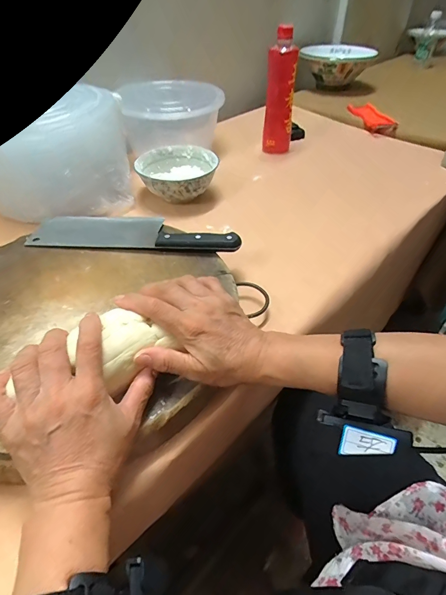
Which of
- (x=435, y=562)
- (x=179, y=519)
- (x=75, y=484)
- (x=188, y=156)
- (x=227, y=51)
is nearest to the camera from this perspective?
(x=75, y=484)

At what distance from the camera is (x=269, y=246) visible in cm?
64.2

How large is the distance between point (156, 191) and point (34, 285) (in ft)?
0.911

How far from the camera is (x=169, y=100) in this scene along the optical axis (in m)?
0.770

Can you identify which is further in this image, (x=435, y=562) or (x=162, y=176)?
(x=162, y=176)

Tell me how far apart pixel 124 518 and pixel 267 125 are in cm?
78.2

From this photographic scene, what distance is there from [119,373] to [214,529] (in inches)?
30.69

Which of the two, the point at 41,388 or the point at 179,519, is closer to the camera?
the point at 41,388

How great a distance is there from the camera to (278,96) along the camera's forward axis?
751 millimetres

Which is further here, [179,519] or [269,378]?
[179,519]

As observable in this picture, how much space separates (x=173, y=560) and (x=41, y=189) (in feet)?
2.821

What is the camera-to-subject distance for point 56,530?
223 mm

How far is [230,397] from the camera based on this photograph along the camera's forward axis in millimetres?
343

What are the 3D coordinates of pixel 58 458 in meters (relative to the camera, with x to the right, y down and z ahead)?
(-0.115, 0.113, 0.251)

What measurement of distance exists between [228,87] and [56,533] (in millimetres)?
1462

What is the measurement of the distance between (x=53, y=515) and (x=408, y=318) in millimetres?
982

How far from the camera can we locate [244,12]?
1.088 m

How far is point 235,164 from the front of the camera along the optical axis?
0.884 metres

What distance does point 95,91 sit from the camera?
57.5cm

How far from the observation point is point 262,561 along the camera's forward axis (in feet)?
2.776

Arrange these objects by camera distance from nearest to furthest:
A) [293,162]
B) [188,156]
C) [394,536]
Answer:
[394,536] → [188,156] → [293,162]

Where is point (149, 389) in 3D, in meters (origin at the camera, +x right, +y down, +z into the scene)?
(-0.062, 0.078, 0.303)

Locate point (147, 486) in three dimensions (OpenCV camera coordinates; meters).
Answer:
(-0.066, 0.166, 0.315)
